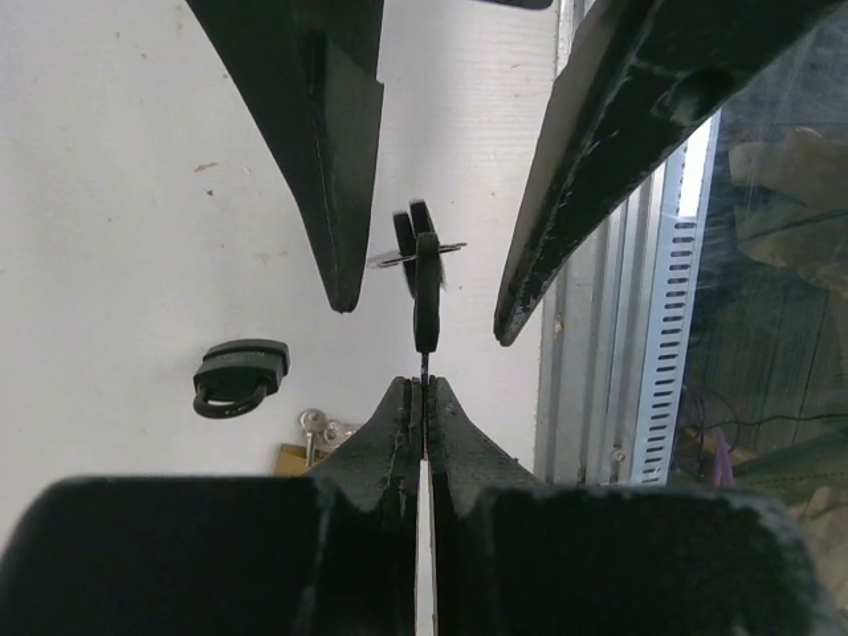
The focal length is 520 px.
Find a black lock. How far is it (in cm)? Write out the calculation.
Position in the image: (243, 371)
Edge pixels: (194, 378), (281, 378)
Size in pixels = 281 − 194 = 87 px
True size ≈ 5.5 cm
Distance = focal length × true size ÷ size in pixels = 520 × 5.5 ÷ 87 = 32.9 cm
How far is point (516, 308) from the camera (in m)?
0.12
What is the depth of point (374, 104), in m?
0.12
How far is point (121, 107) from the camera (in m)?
0.32
